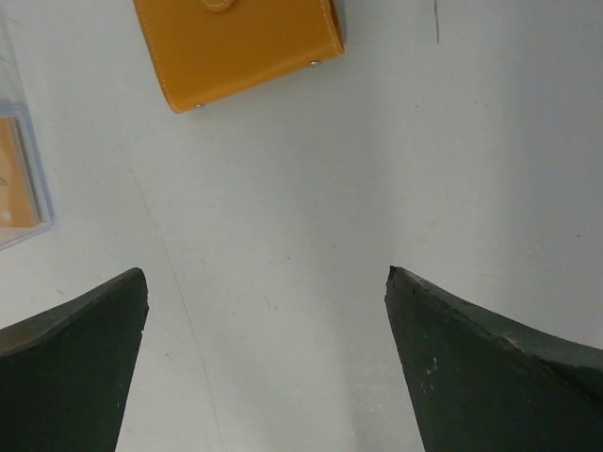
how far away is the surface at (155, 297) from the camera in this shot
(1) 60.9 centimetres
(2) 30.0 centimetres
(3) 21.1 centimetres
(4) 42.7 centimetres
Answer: (2) 30.0 centimetres
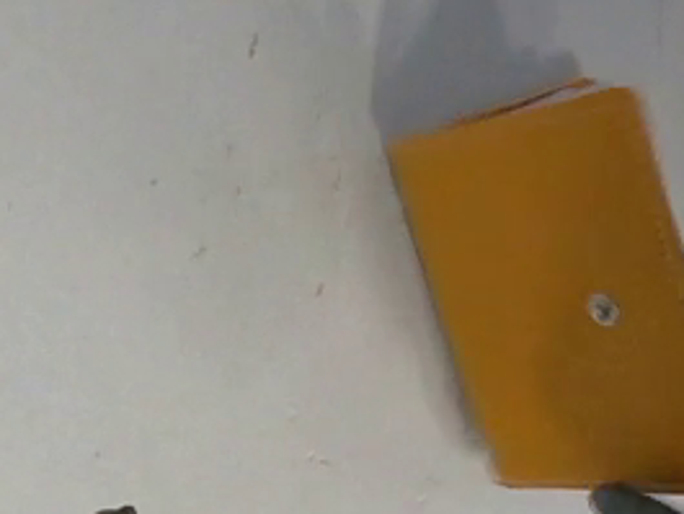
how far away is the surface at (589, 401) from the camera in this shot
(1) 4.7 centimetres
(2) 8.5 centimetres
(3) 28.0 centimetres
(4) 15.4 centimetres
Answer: (3) 28.0 centimetres
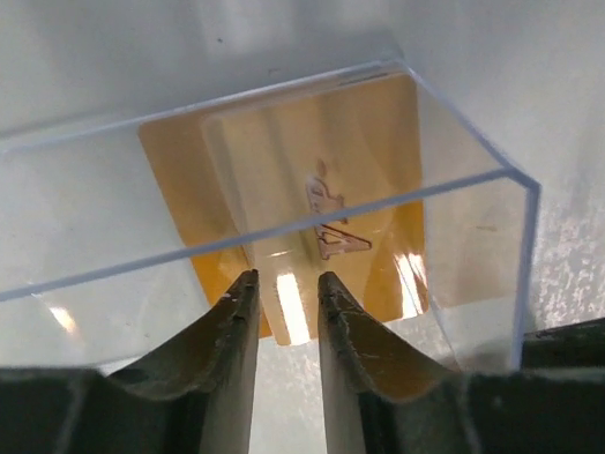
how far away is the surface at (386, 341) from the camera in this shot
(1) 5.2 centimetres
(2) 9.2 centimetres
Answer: (2) 9.2 centimetres
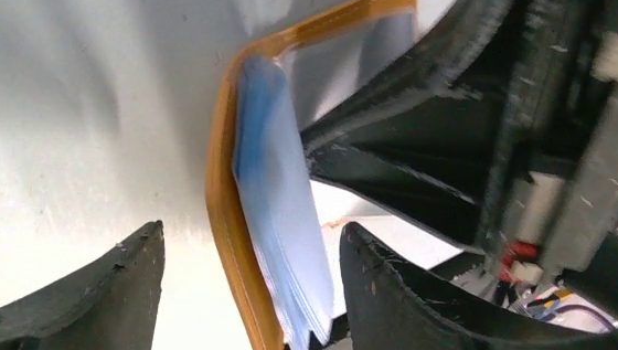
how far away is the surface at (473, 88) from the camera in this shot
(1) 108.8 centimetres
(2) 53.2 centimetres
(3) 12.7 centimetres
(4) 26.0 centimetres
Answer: (3) 12.7 centimetres
